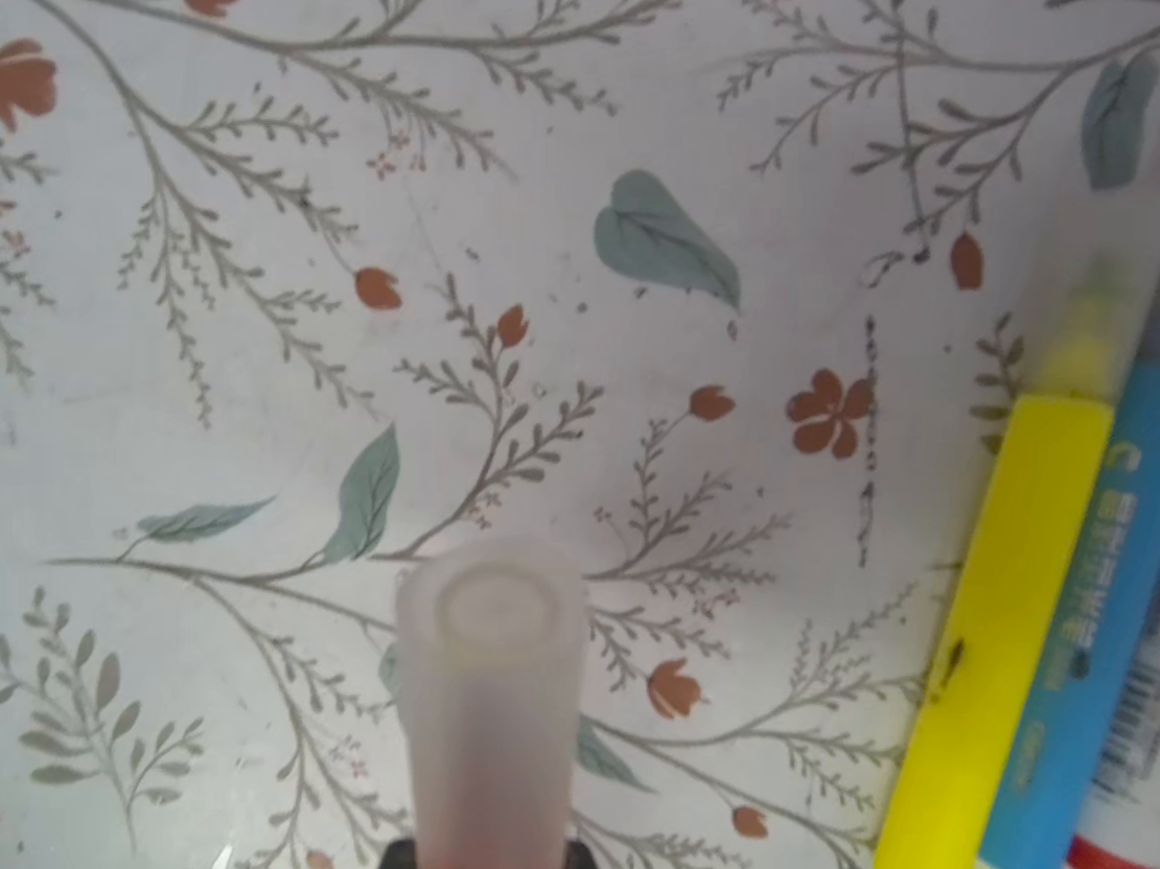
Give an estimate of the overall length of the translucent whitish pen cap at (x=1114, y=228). 0.039 m
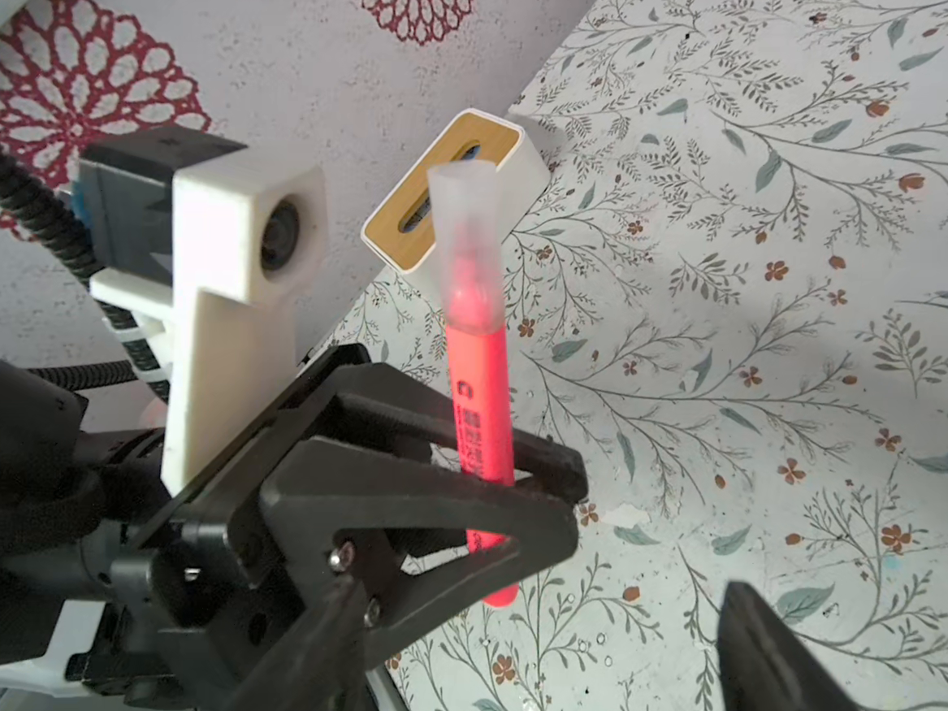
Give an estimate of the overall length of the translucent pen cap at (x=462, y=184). 0.037 m
